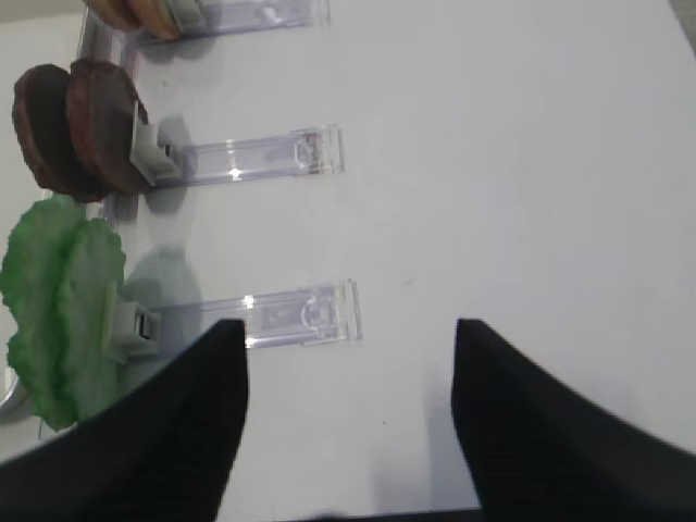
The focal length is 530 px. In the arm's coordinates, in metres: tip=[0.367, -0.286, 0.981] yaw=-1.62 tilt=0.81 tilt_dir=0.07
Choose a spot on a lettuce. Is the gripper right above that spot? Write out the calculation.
Lettuce: at (60, 303)
Going straight down, the gripper lands at: (388, 432)
Gap right in the image ≈ -0.144 m
Gap up in the image ≈ 0.048 m
Image right, in the arm's axes = (cos(yaw), sin(yaw)) = (cos(-1.62), sin(-1.62)) = (-0.049, -0.999)
Image up, in the arm's axes = (-sin(yaw), cos(yaw)) = (0.999, -0.049)
Move = gap right · image right + gap up · image up = -0.144 · (-0.049, -0.999) + 0.048 · (0.999, -0.049) = (0.055, 0.142) m
Target = tip + move = (0.367, -0.286) + (0.055, 0.142) = (0.422, -0.144) m
Distance to move = √(0.055² + 0.142²) = 0.152 m
Lined up (within 0.02 m)? 0.152 ≥ 0.02, so no
